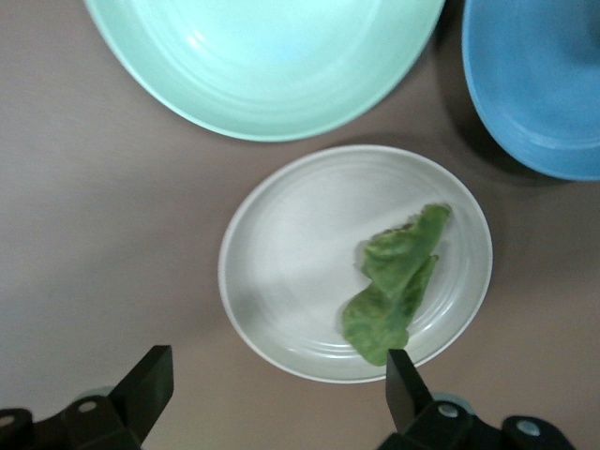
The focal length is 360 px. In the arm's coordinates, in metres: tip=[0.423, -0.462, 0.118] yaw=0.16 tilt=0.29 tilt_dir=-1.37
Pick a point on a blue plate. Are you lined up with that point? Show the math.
Blue plate: pixel (532, 51)
Going straight down, the gripper lands at: (286, 251)
Error right in the image ~ 0.161 m
Error up in the image ~ 0.136 m
Image right, in the arm's axes = (cos(yaw), sin(yaw)) = (cos(0.16), sin(0.16)) = (0.987, 0.159)
Image up, in the arm's axes = (-sin(yaw), cos(yaw)) = (-0.159, 0.987)
Move = error right * image right + error up * image up = 0.161 * (0.987, 0.159) + 0.136 * (-0.159, 0.987) = (0.137, 0.160) m
Goal = tip + move = (0.423, -0.462) + (0.137, 0.160) = (0.560, -0.302) m
Length of the move = sqrt(0.137**2 + 0.160**2) = 0.211 m
Lined up (within 0.02 m)? 0.211 >= 0.02, so no
